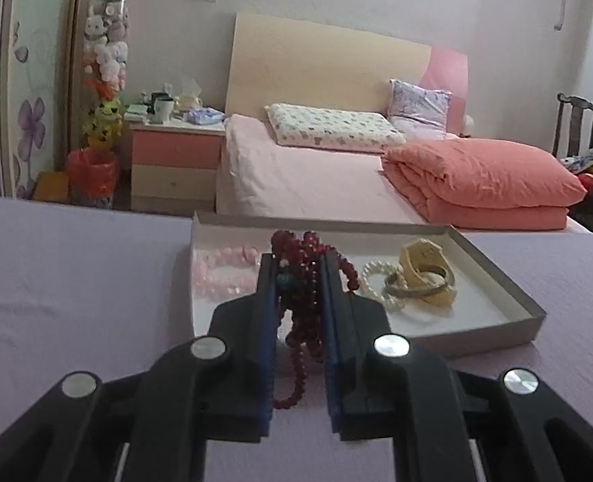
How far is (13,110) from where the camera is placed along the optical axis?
4.175 ft

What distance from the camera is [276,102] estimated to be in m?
2.184

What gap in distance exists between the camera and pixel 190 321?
0.335 m

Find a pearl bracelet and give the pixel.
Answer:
(380, 278)

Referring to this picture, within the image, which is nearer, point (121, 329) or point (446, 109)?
point (121, 329)

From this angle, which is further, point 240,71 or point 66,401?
point 240,71

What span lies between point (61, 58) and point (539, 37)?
3.104 metres

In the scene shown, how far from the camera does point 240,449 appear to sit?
0.244 meters

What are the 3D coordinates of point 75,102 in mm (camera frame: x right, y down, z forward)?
(-1176, -685, 1920)

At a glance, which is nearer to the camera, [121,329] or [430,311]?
[121,329]

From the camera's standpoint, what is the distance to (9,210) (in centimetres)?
42.9

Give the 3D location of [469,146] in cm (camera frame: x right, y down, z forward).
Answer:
(65.0, -33.4, 145.8)

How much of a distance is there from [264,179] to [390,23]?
1397 mm

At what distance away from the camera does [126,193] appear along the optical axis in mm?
2048

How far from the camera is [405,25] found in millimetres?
2201

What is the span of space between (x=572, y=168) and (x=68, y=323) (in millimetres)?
2712

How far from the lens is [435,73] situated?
2303 millimetres

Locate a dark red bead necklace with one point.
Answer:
[300, 326]

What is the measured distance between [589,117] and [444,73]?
1183 mm
